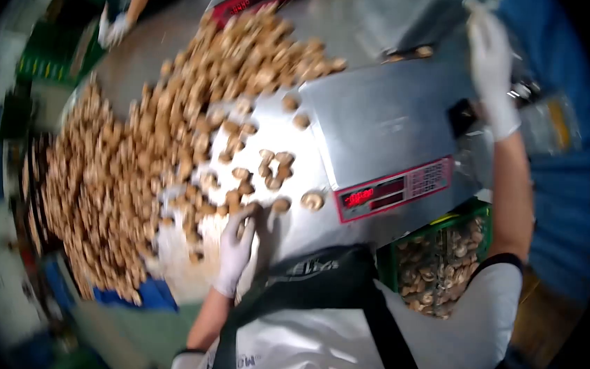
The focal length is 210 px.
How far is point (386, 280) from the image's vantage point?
520 mm

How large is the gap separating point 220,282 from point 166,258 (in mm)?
335

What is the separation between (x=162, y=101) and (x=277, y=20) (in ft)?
1.222

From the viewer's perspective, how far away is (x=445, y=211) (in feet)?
1.537

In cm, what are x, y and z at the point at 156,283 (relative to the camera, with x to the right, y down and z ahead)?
(-47.3, 34.3, 56.4)

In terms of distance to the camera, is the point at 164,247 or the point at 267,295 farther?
the point at 164,247

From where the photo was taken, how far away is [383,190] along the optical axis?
16.99 inches

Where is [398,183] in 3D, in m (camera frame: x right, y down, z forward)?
(0.222, -0.002, 0.423)

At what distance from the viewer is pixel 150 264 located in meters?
0.562

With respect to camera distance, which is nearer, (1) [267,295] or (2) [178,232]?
(1) [267,295]

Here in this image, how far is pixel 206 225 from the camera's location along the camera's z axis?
54.1 cm

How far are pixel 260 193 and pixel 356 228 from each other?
0.252 metres

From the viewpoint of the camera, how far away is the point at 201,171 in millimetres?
526

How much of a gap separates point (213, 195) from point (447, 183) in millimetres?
597

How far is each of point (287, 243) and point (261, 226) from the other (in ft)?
0.258

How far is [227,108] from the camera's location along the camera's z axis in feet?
1.632

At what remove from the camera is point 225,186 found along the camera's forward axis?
0.536 meters

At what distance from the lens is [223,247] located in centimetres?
38.1

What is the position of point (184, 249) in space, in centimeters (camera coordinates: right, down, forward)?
(-32.3, 19.2, 54.9)

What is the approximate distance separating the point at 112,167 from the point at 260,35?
1.872 feet
